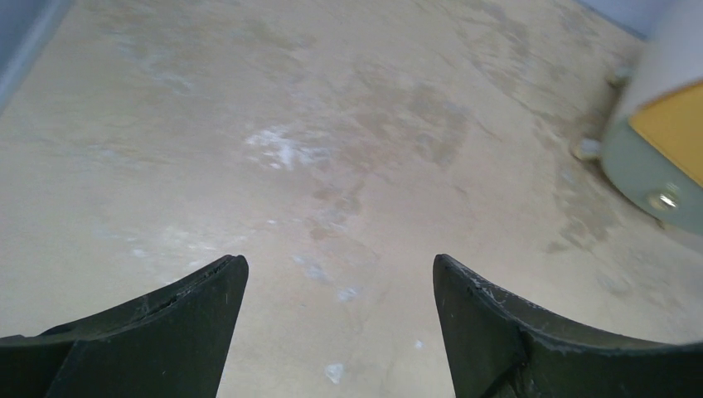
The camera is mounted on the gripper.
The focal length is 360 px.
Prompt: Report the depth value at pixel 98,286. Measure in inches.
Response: Approximately 11.3 in.

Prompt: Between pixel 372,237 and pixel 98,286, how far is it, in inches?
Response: 9.3 in or so.

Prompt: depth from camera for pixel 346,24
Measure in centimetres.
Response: Depth: 37.7 cm.

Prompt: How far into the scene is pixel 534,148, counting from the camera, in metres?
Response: About 0.415 m.

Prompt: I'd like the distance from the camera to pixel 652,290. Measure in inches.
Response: About 16.8 in from the camera.

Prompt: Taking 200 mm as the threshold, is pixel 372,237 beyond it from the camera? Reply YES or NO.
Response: YES.

